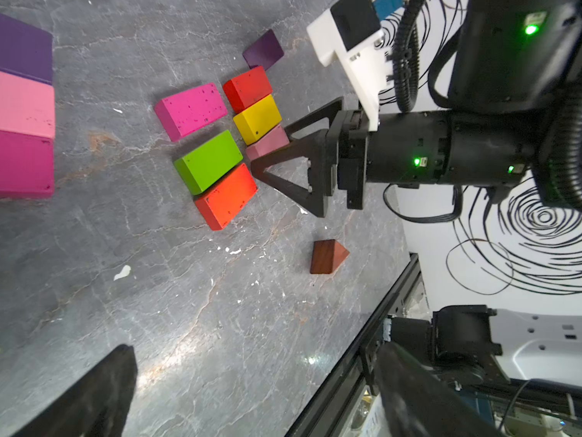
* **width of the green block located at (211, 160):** 2.9 centimetres
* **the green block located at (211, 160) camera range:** 21.6 centimetres
